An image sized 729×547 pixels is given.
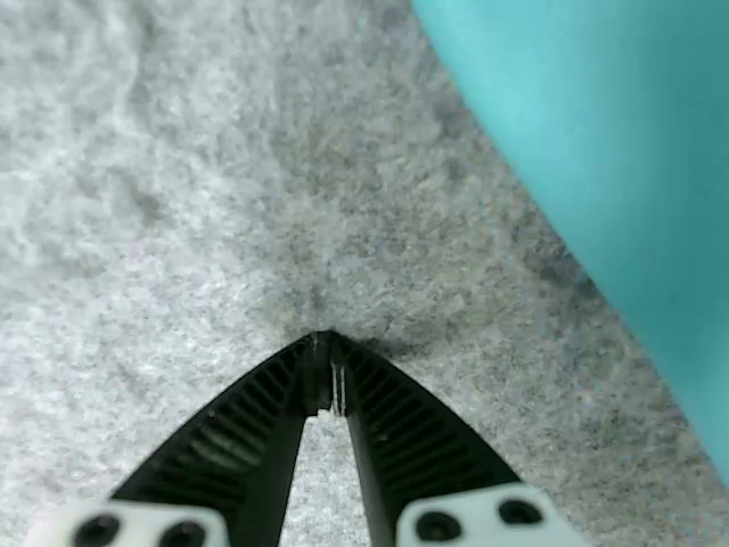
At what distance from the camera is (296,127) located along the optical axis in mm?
109

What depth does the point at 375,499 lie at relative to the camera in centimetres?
8.0

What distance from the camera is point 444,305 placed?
134 mm

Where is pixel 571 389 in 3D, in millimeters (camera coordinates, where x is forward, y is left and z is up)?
(143, -61, -34)

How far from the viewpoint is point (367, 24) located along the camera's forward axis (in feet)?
0.324

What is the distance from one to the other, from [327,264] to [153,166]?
0.045 meters

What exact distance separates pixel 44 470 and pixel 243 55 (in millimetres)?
146

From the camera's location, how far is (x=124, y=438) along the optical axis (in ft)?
0.521

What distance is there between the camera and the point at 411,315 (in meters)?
0.136

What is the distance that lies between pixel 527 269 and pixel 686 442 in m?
0.077

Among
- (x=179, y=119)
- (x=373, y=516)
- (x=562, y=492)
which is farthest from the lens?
(x=562, y=492)

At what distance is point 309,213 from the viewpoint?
12.0 centimetres

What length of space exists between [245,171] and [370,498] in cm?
7.1

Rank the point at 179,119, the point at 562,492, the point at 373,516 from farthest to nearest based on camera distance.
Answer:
the point at 562,492
the point at 179,119
the point at 373,516

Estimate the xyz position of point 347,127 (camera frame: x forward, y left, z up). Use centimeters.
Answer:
(10.9, 0.1, 2.9)

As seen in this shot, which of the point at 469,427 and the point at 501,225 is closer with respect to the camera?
the point at 469,427

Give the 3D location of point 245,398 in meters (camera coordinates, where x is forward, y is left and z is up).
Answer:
(0.101, 0.021, -0.026)

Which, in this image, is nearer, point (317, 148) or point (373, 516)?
point (373, 516)

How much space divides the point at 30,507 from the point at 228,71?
0.165m

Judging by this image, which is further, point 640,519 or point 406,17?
point 640,519

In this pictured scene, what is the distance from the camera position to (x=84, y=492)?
0.171 metres

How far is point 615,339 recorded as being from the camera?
135mm
